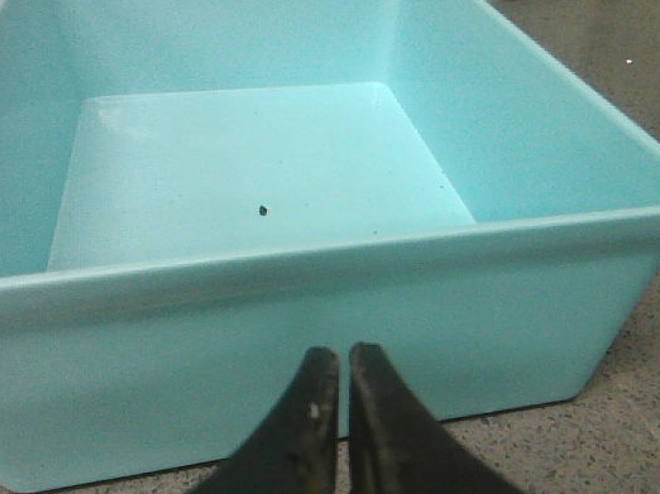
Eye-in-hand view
Of the point at (414,363) and the point at (17,110), is the latter farther from the camera? Reply YES or NO.
Answer:
YES
Compute the depth of the point at (616,32) in camera coordinates.
Answer:
~558mm
Given the point at (455,108) and the point at (579,191), return the one farther from the camera.
Answer:
The point at (455,108)
Please tell me the depth of the point at (4,183) as seen from the camera.
Answer:
~257mm
